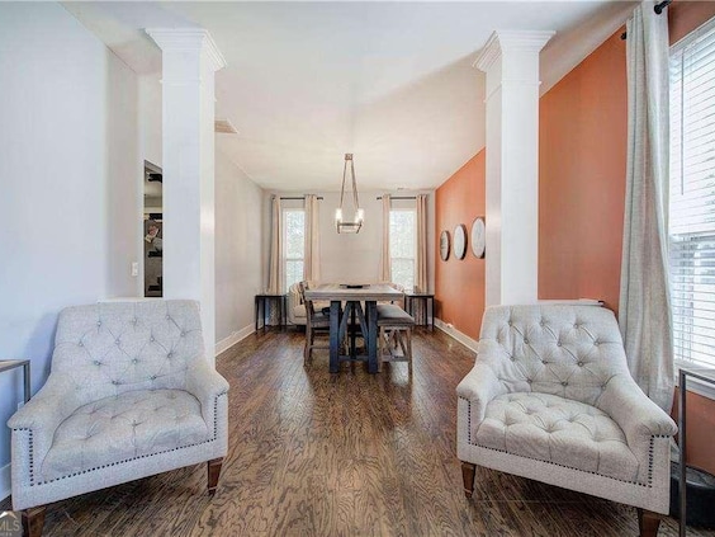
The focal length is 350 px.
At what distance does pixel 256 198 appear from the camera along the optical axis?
20.3 feet

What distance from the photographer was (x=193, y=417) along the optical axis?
1621mm

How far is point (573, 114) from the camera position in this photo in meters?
2.66

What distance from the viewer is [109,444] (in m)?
1.42

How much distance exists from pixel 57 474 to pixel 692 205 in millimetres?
3125

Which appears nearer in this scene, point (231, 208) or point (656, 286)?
point (656, 286)

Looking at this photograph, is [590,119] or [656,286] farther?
[590,119]

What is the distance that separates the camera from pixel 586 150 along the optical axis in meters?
2.50

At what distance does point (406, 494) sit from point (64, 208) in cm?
245

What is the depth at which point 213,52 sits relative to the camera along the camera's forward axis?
2362mm

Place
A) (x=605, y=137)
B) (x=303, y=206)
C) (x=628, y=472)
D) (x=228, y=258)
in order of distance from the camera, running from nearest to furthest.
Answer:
1. (x=628, y=472)
2. (x=605, y=137)
3. (x=228, y=258)
4. (x=303, y=206)

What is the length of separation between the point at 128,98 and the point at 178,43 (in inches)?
27.6

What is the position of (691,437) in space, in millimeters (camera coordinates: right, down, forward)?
(1676, 847, 1806)

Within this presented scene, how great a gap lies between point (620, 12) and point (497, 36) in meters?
0.67

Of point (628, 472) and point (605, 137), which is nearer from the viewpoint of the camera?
point (628, 472)

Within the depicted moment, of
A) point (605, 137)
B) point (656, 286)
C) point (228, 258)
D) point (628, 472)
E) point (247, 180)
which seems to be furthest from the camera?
point (247, 180)

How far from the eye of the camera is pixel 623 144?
2185 mm

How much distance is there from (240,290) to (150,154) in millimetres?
2667

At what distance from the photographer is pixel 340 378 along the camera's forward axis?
3480mm

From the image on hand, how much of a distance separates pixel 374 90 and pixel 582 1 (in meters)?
1.46

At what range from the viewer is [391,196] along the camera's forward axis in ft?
22.1

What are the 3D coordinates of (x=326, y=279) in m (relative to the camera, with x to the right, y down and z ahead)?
(-0.62, 0.22, 6.83)

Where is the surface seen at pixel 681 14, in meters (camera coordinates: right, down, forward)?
(1.66, -1.30, 1.84)
